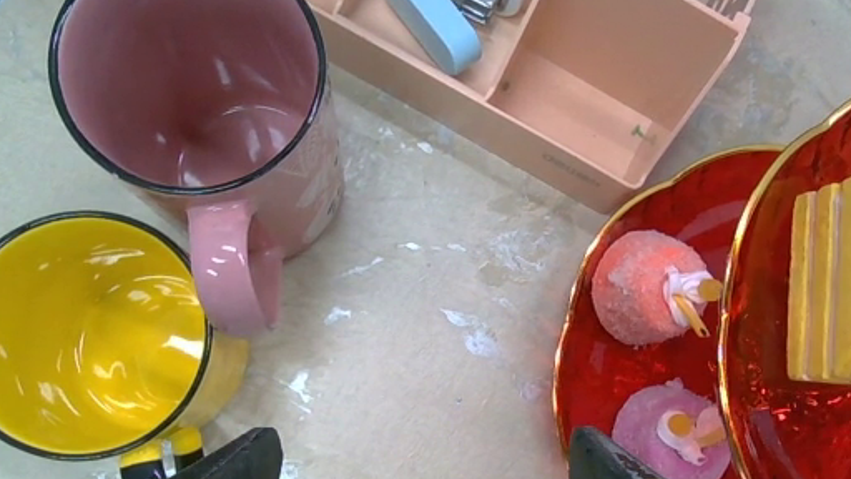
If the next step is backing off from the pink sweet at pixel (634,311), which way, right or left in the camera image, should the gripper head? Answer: left
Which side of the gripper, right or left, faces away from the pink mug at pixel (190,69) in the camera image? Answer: right
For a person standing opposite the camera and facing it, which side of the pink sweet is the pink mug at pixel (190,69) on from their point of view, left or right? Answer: right
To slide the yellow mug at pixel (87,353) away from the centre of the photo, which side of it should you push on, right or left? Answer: right
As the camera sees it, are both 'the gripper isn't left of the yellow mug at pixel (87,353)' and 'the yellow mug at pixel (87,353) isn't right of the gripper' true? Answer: yes
